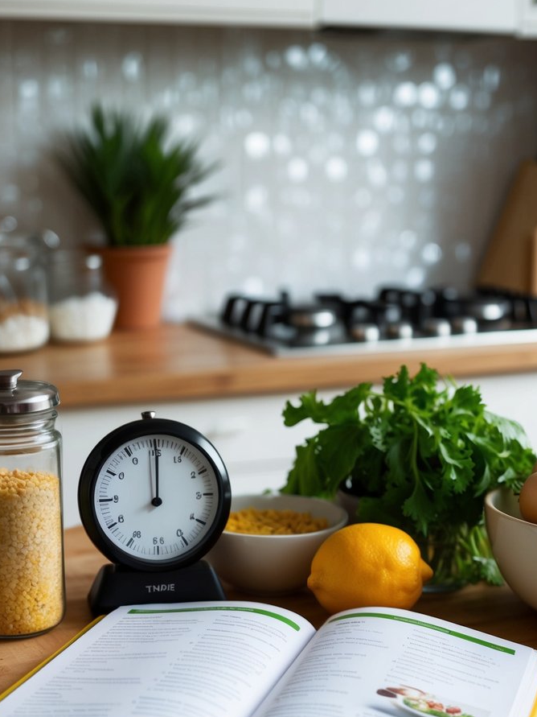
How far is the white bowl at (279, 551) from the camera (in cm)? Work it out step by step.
Opposite edges: (227, 523), (347, 523)
Actual size ≈ 12.0 cm
Apparent size = 347 - 227 = 120 px
Focal length ≈ 1070 px
Distance = focal length * actual size / apparent size = 1070 * 12.0 / 120 = 107.0 cm
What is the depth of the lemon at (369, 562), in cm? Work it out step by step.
Opposite edges: (309, 573), (432, 573)
Actual size ≈ 11.6 cm
Apparent size = 432 - 309 = 123 px
Distance = focal length * actual size / apparent size = 1070 * 11.6 / 123 = 100.9 cm
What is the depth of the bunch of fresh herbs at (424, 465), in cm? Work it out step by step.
Opposite edges: (287, 476), (528, 476)
Actual size ≈ 24.9 cm
Apparent size = 528 - 287 = 241 px
Distance = focal length * actual size / apparent size = 1070 * 24.9 / 241 = 110.6 cm
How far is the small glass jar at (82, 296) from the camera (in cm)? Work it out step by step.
Opposite edges: (80, 250), (80, 344)
Actual size ≈ 20.8 cm
Apparent size = 344 - 250 = 94 px
Distance = focal length * actual size / apparent size = 1070 * 20.8 / 94 = 236.8 cm
